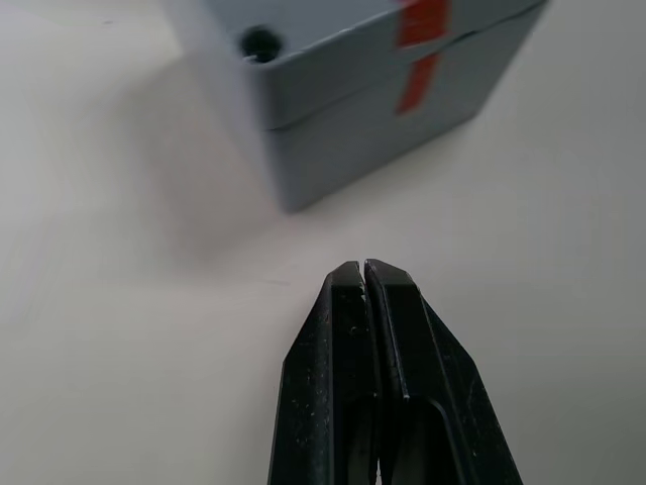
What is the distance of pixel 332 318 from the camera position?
0.07 m

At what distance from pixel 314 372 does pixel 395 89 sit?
0.06 meters

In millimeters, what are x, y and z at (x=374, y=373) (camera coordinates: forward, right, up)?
(60, 8, -20)

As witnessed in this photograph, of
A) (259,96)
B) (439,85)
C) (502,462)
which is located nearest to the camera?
(502,462)

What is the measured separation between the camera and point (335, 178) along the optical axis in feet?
0.36

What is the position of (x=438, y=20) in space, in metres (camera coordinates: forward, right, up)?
(0.078, 0.023, 0.044)

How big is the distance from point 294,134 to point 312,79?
0.046 ft

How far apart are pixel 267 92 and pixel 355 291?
0.04 m

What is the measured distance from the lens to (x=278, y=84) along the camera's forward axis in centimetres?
7.2

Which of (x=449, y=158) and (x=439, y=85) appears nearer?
(x=439, y=85)

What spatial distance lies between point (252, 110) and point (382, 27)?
2.9 centimetres

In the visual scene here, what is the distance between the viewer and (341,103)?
0.277 feet

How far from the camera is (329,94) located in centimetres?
8.0

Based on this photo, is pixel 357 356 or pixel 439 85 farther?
pixel 439 85

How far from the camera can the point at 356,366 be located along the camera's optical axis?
0.200 ft

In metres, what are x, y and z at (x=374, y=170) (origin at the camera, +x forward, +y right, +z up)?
(0.121, 0.016, 0.022)

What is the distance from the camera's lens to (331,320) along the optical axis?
6.9cm

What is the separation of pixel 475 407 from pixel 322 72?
63 mm

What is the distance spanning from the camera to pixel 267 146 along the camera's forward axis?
0.286 feet

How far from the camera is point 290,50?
6.9 cm

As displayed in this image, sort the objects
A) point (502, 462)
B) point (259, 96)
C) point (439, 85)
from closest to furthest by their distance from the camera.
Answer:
point (502, 462) → point (259, 96) → point (439, 85)
